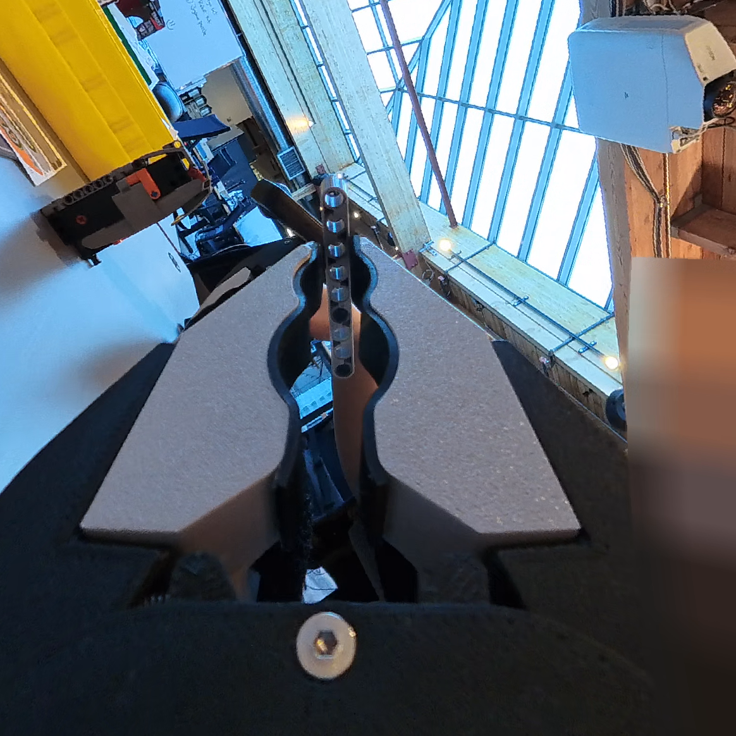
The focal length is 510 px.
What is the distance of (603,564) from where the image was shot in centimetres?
6.7

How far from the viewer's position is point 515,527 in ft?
0.228

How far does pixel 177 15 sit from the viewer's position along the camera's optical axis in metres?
2.996

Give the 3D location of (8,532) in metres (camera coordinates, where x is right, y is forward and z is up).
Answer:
(-0.046, 0.066, -0.020)

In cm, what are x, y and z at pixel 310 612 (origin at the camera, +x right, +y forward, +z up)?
(-0.6, 5.7, -2.4)

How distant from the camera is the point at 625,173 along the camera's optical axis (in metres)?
2.925

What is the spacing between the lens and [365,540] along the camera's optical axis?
1.979ft

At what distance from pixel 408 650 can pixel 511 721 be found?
0.40 inches

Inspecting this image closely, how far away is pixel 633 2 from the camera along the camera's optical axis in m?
2.328

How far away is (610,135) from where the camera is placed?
2.448 m

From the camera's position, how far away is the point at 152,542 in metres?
0.066

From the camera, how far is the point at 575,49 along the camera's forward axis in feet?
7.461

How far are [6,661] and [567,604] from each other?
60 mm

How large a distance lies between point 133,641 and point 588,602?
0.049 metres

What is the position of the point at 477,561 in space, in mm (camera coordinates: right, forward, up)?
(13, 68, -23)
